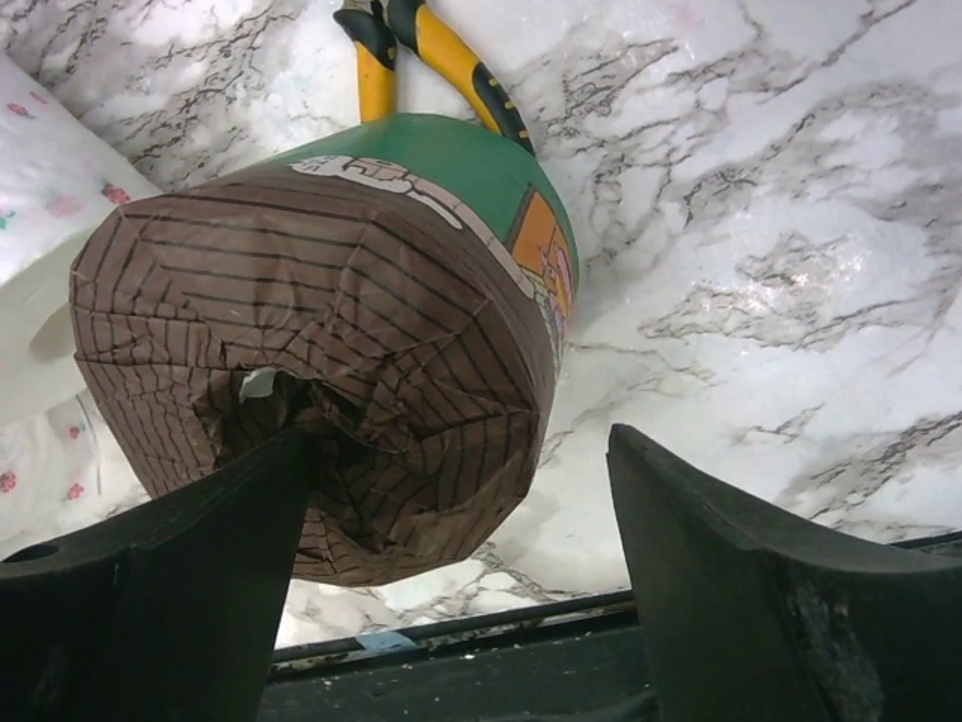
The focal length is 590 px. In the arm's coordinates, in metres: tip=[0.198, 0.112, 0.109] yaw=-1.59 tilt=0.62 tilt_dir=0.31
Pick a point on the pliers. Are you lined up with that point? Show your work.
Pliers: pixel (376, 23)
Spot straight below the gripper: (460, 442)
Error right in the image: about -0.050 m
Error up in the image: about 0.117 m
Image right, in the arm's axes = (cos(yaw), sin(yaw)) = (cos(-1.59), sin(-1.59)) = (-0.019, -1.000)
Image up, in the arm's axes = (-sin(yaw), cos(yaw)) = (1.000, -0.019)
Move = error right * image right + error up * image up = -0.050 * (-0.019, -1.000) + 0.117 * (1.000, -0.019) = (0.118, 0.048) m
New position = tip + move = (0.198, 0.112) + (0.118, 0.048) = (0.316, 0.160) m
Distance to move = sqrt(0.118^2 + 0.048^2) = 0.127 m
Lined up (within 0.02 m)? 0.127 >= 0.02, so no
